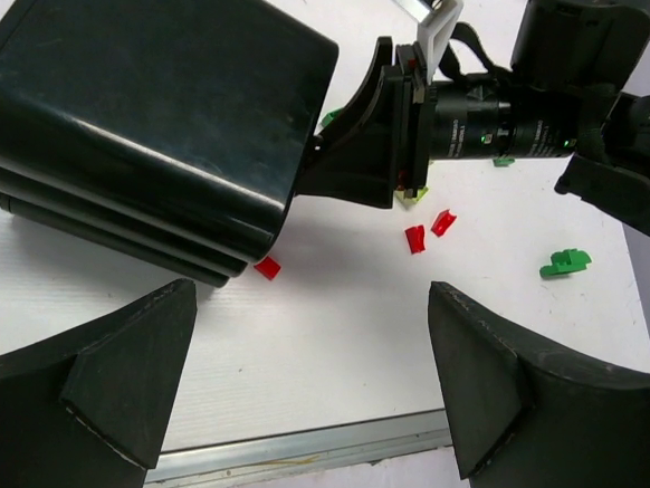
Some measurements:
Which is at a greater distance from the camera, point x=438, y=442 or point x=452, y=2? Reply in plain English.
Answer:
It's point x=438, y=442.
Which is at a greater distance from the camera, point x=139, y=124 or point x=514, y=413? Reply in plain English.
Answer:
It's point x=139, y=124.
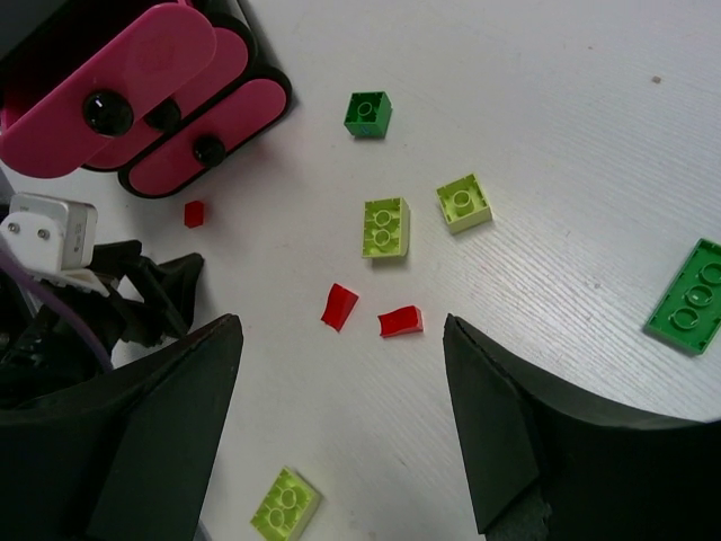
Which is at a greater distance from the camera, point x=456, y=144 or point x=631, y=280? Reply in plain English.
Answer:
It's point x=456, y=144.
Which is at a greater distance from the camera, point x=479, y=434 or point x=90, y=218? Reply in plain English.
Answer:
It's point x=90, y=218.
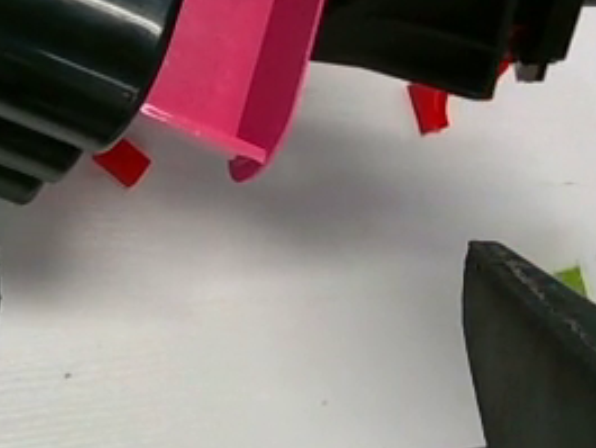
Which is at a greater distance from the camera, point x=291, y=14 or point x=520, y=374? Reply in plain English.
Answer:
It's point x=291, y=14.
Which is at a greater distance from the camera, point x=563, y=124 or point x=176, y=264? Reply in plain English.
Answer:
It's point x=563, y=124.
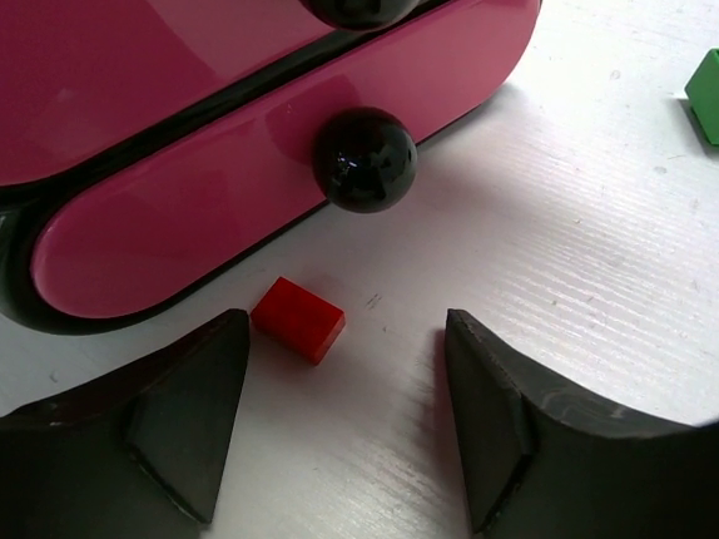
Which is at a greater distance from the camera, point x=506, y=102 or point x=259, y=79? Reply in plain English.
Answer:
It's point x=506, y=102.
Which is at a greater distance from the camera, point x=327, y=448 or point x=702, y=120? Reply in plain English.
Answer:
It's point x=702, y=120.
